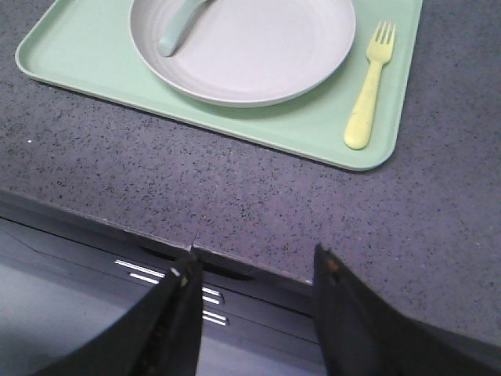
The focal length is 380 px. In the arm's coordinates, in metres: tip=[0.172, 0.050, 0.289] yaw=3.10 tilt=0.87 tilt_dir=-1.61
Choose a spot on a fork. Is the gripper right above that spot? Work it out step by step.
Fork: at (380, 50)
Where the gripper would land: (258, 350)
Gap right in the picture ≈ 0.131 m
Gap up in the picture ≈ 0.283 m
Picture right, in the arm's axes = (cos(yaw), sin(yaw)) = (cos(3.10), sin(3.10)) = (-0.999, 0.042)
Picture up, in the arm's axes = (-sin(yaw), cos(yaw)) = (-0.042, -0.999)
Move = gap right × picture right + gap up × picture up = 0.131 × (-0.999, 0.042) + 0.283 × (-0.042, -0.999) = (-0.143, -0.277) m
Goal = tip + move = (0.172, 0.050) + (-0.143, -0.277) = (0.029, -0.227) m
Distance to move = √((-0.143)² + (-0.277)²) = 0.312 m
Lined up (within 0.02 m)? 0.312 ≥ 0.02, so no
